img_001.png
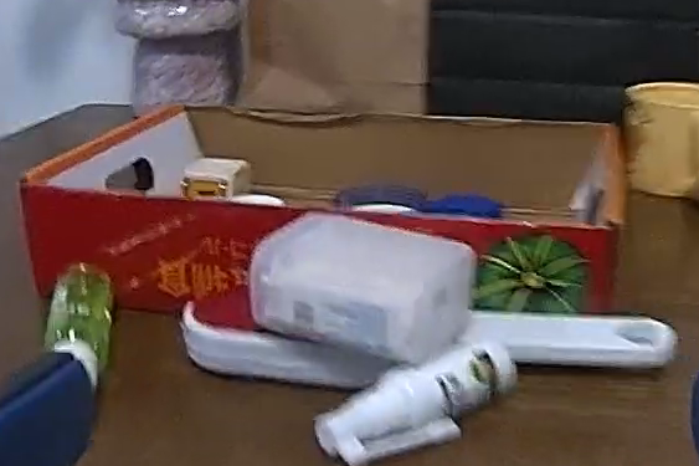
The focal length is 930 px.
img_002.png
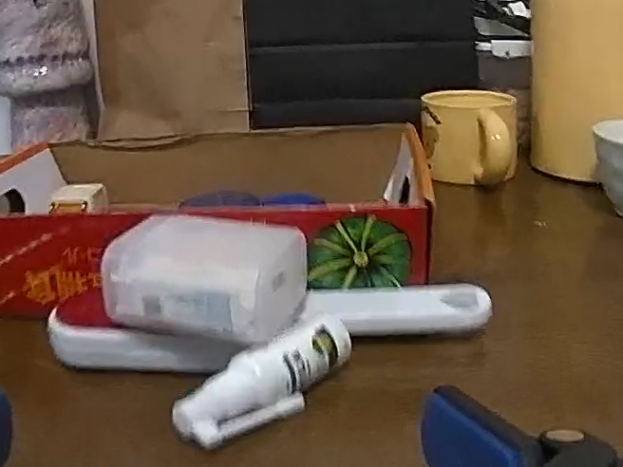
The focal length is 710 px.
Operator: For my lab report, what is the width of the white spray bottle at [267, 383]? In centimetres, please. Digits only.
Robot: 3
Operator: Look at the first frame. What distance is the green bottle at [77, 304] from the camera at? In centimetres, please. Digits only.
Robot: 44
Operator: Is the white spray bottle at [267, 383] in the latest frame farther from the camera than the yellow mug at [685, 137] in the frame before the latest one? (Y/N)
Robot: N
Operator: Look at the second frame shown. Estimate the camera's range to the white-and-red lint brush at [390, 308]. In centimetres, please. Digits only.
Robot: 36
